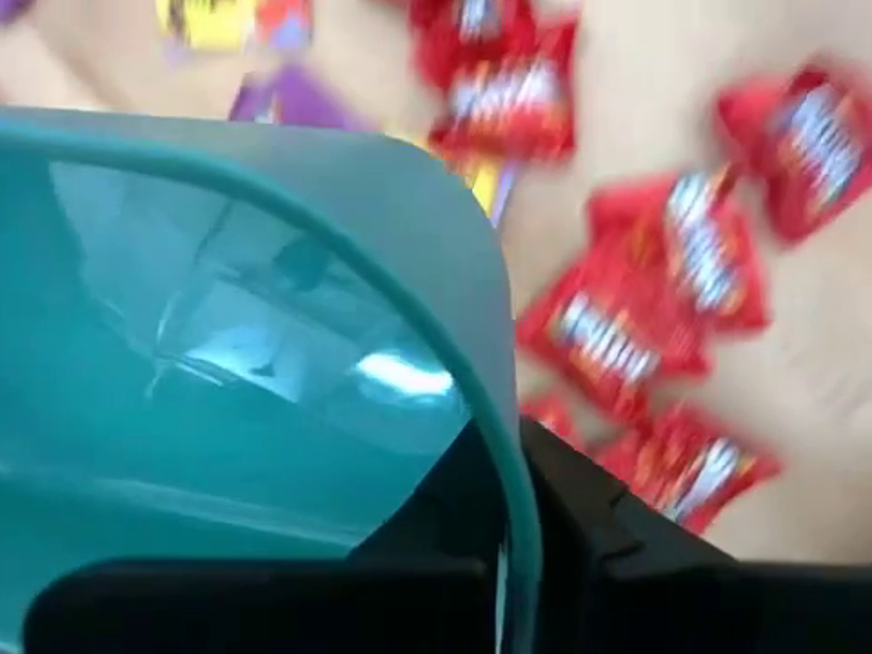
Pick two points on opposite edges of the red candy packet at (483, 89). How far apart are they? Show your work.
Real span ~ 6.2 cm
Opposite edges: (436, 89), (571, 89)
Apparent span = 571 - 436 = 135 px
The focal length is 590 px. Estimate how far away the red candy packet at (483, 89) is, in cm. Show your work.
Depth = focal length * real span / apparent span = 590 * 6.2 / 135 = 27.1 cm
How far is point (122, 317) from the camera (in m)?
0.143
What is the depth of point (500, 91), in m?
0.270
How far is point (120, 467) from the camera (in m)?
0.154
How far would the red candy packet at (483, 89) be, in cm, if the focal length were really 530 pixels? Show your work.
Depth = focal length * real span / apparent span = 530 * 6.2 / 135 = 24.3 cm
